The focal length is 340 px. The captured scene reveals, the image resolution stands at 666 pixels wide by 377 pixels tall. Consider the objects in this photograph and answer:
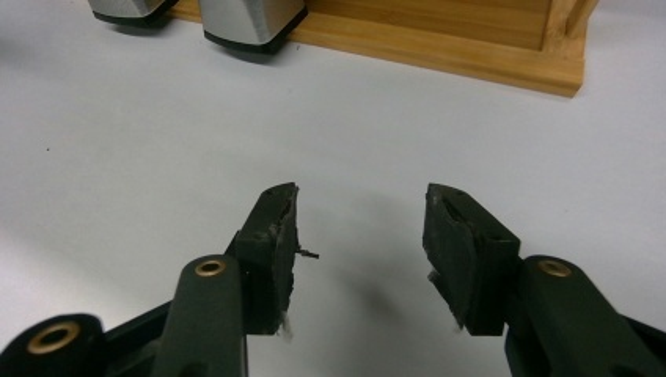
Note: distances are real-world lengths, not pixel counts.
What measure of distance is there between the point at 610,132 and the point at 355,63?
13.5 cm

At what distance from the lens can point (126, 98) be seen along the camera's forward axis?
0.682ft

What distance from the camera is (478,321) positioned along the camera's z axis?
0.075 metres

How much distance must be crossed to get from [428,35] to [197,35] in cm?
15.5

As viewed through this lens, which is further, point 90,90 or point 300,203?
point 90,90

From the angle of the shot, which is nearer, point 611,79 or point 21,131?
point 611,79

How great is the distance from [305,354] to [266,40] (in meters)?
0.164

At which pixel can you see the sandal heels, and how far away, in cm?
(250, 24), 18.7 cm

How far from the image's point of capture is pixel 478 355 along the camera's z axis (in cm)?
11.9

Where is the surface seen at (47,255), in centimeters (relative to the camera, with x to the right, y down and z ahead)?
(-13.1, 3.1, 15.6)

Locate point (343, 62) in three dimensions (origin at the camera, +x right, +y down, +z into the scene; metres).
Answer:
(0.007, -0.076, 0.206)

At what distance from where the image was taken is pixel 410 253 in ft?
0.462

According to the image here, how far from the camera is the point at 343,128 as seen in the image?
0.588 ft

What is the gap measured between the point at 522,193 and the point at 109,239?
0.189 meters

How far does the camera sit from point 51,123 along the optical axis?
20.2 cm

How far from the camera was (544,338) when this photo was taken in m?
0.057

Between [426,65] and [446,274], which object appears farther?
[426,65]

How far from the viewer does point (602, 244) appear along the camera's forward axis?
13.5 centimetres
